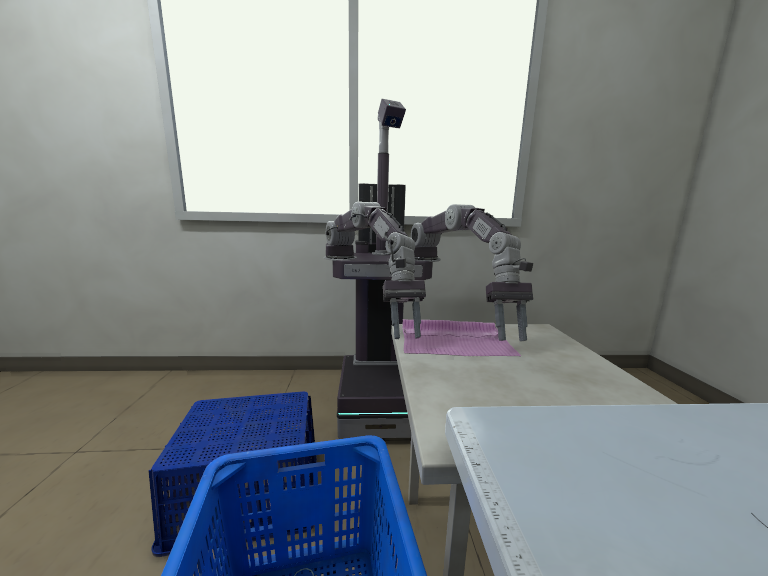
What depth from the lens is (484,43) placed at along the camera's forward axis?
1.702 m

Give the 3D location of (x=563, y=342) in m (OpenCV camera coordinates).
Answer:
(0.520, 0.158, 0.903)

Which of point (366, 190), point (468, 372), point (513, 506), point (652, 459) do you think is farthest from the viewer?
point (366, 190)

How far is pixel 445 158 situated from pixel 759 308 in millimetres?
1808

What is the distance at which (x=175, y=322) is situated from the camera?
198.8 cm

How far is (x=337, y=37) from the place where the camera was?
1660 millimetres

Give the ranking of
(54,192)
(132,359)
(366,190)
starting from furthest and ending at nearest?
(132,359) → (54,192) → (366,190)

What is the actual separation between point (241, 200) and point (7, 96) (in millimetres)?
1272

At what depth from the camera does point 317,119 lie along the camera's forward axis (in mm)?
1749

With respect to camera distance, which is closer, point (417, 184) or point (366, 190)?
point (366, 190)

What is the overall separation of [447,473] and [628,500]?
0.703 ft

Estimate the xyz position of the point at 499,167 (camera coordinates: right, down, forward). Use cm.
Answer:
(68.9, -71.9, 186.1)

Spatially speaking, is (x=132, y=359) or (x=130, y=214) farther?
(x=132, y=359)

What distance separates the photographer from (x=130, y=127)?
171.4 cm

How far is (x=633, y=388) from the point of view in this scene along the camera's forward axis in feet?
2.194

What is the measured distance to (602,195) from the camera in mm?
1937

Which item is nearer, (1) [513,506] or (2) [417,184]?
(1) [513,506]

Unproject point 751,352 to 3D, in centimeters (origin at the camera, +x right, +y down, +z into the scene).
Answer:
(192.8, 33.8, 163.7)

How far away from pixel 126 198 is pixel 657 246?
3286mm

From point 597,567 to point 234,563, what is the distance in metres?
0.702

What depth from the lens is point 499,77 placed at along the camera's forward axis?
5.728 ft

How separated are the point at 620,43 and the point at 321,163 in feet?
5.912

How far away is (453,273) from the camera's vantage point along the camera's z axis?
2.006m
